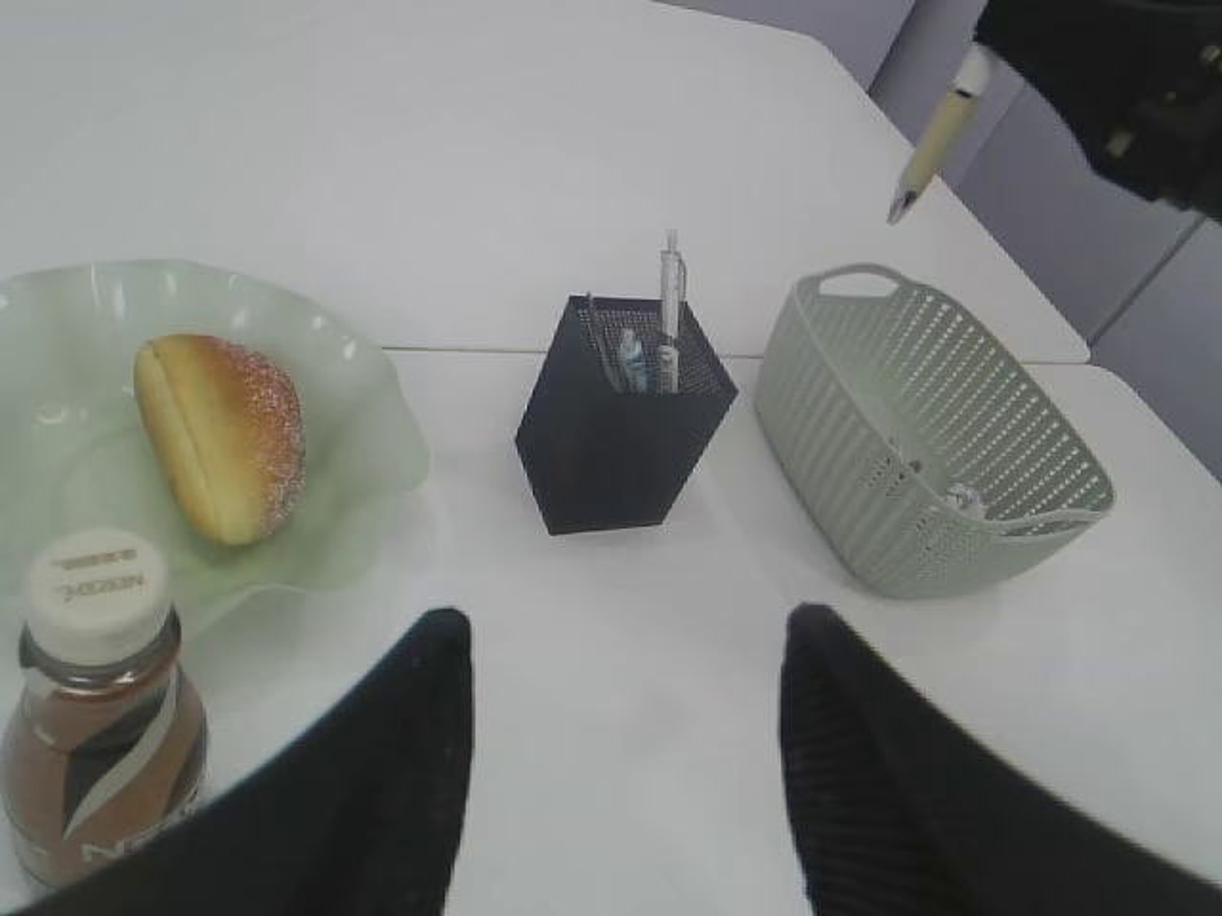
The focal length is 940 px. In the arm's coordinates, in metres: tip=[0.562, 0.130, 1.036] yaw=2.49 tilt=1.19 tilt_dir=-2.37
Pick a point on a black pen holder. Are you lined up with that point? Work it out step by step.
Black pen holder: pixel (608, 453)
Where the gripper would land if it went straight down: below the image
Gap right in the image ≈ 0.072 m
Gap up in the image ≈ 0.257 m
Image right, in the arm's axes = (cos(yaw), sin(yaw)) = (cos(2.49), sin(2.49)) = (-0.795, 0.606)
Image up, in the arm's axes = (-sin(yaw), cos(yaw)) = (-0.606, -0.795)
Move = gap right · image right + gap up · image up = 0.072 · (-0.795, 0.606) + 0.257 · (-0.606, -0.795) = (-0.213, -0.161) m
Target = tip + move = (0.562, 0.130) + (-0.213, -0.161) = (0.349, -0.031) m
Distance to move = √((-0.213)² + (-0.161)²) = 0.267 m
Lined up (within 0.02 m)? 0.267 ≥ 0.02, so no
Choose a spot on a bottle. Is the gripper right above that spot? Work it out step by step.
Bottle: pixel (104, 752)
Where the gripper would land if it went straight down: below the image
Gap right in the image ≈ -0.085 m
Gap up in the image ≈ 0.056 m
Image right, in the arm's axes = (cos(yaw), sin(yaw)) = (cos(2.49), sin(2.49)) = (-0.795, 0.606)
Image up, in the arm's axes = (-sin(yaw), cos(yaw)) = (-0.606, -0.795)
Move = gap right · image right + gap up · image up = -0.085 · (-0.795, 0.606) + 0.056 · (-0.606, -0.795) = (0.034, -0.096) m
Target = tip + move = (0.562, 0.130) + (0.034, -0.096) = (0.596, 0.034) m
Distance to move = √(0.034² + (-0.096)²) = 0.102 m
Lined up (within 0.02 m)? 0.102 ≥ 0.02, so no
